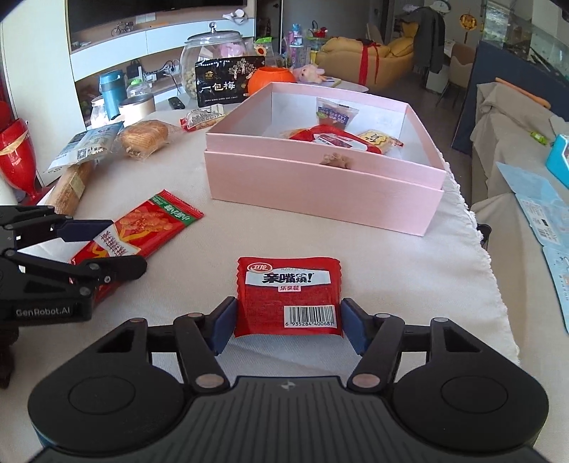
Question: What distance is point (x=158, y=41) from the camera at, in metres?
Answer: 1.367

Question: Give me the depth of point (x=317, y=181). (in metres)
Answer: 0.202

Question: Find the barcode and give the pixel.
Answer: (x=310, y=316)

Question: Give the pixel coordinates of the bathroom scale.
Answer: Not in the image.

